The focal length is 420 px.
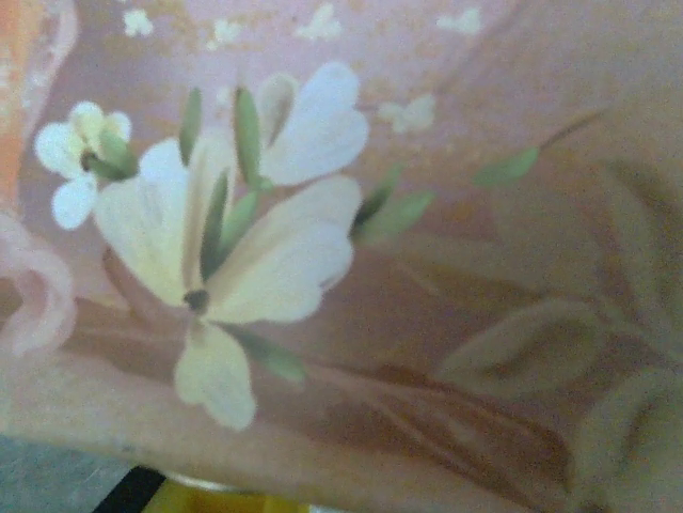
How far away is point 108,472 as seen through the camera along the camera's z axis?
0.157 m

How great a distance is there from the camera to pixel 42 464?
165 millimetres

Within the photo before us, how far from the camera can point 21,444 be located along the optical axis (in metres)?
0.168

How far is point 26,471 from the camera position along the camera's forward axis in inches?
6.56
